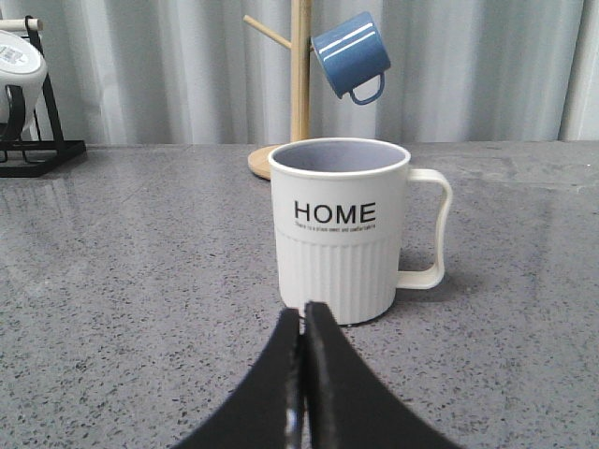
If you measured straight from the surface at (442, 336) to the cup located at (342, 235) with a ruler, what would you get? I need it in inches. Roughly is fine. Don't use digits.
three inches
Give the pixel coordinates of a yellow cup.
yellow cup not visible
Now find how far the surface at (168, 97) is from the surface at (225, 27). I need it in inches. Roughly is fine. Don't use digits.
five inches
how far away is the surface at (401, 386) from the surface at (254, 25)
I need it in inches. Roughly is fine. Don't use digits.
sixteen inches
